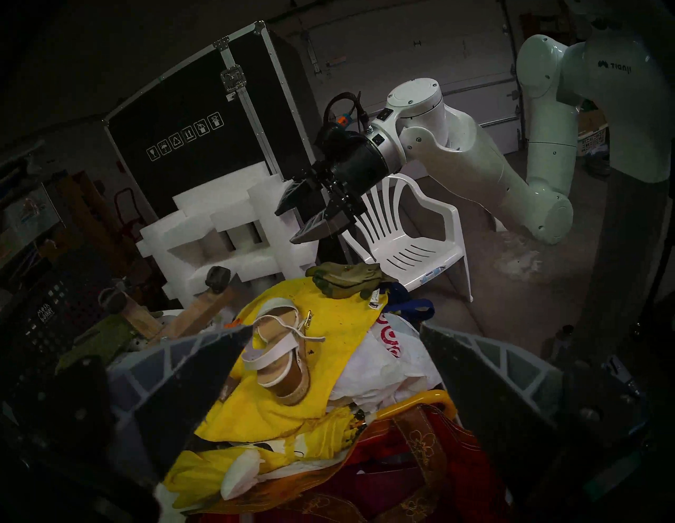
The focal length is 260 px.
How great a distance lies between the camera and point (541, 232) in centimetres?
43.2

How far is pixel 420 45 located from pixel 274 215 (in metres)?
2.908

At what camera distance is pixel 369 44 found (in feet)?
8.299

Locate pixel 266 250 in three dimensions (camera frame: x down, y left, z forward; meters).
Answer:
(-0.046, 0.337, 1.254)

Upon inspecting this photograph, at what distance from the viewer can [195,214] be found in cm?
128.3

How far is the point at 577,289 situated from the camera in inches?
50.09

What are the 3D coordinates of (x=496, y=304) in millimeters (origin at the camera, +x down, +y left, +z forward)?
(259, -927, 1404)

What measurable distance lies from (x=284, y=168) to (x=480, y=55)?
3000mm

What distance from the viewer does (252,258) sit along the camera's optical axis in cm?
123.0

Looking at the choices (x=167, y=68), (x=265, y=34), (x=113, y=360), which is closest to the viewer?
(x=113, y=360)

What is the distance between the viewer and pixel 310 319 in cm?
48.8

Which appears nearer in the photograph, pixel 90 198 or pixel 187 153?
pixel 187 153

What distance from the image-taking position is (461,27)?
2.373 m

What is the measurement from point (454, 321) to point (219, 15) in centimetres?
355.5

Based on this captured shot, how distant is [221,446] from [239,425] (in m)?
0.067

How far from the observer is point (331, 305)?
0.516m

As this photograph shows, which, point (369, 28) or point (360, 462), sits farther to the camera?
point (369, 28)

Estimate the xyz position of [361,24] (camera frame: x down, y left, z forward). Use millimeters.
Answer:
(-2548, -279, 2414)

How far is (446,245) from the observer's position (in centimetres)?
133.9

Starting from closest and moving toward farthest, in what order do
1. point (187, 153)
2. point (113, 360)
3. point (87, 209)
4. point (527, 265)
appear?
point (113, 360), point (187, 153), point (527, 265), point (87, 209)

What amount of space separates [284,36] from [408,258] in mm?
2843

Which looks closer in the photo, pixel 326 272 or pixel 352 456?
pixel 352 456

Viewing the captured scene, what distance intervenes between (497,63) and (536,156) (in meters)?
3.395
